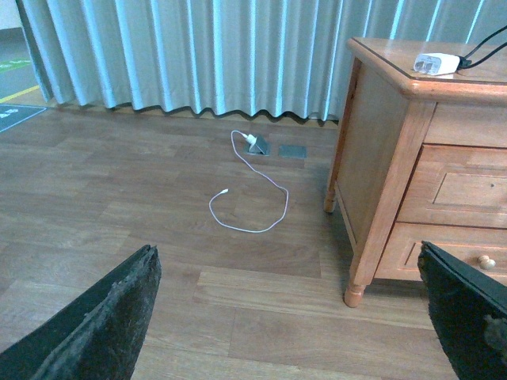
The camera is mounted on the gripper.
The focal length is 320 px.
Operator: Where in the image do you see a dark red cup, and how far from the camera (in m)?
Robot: Dark red cup not visible.
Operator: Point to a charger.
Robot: (436, 63)
